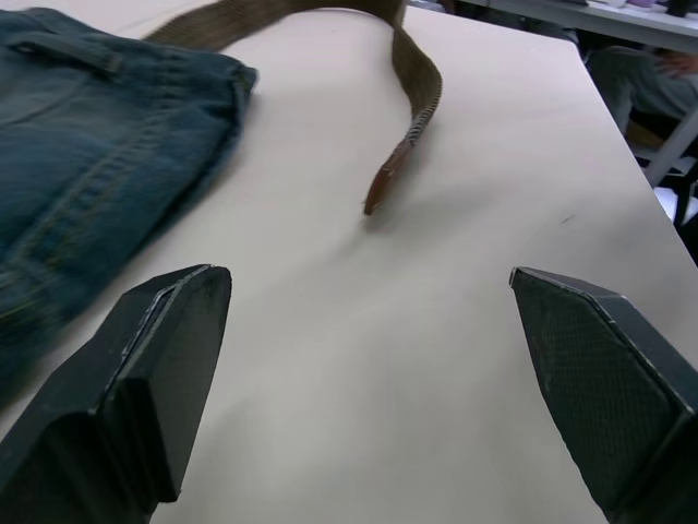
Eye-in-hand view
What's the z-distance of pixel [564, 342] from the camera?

About 7.9 cm

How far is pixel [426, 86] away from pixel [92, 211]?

About 23.3 cm

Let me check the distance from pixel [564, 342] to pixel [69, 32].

About 36.7 cm

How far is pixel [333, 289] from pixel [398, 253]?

About 3.8 cm

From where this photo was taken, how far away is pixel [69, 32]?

About 30.0 cm

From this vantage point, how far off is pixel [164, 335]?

About 6.4 cm

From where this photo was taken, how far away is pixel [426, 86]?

About 30.5 cm

